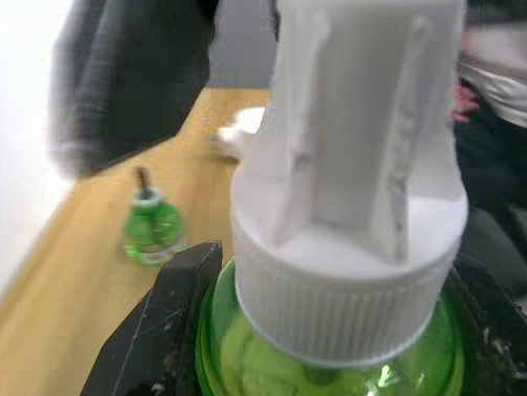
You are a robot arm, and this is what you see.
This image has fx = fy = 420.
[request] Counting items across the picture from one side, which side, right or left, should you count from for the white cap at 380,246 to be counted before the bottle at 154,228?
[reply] right
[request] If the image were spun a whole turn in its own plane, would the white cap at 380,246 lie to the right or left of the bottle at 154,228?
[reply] right
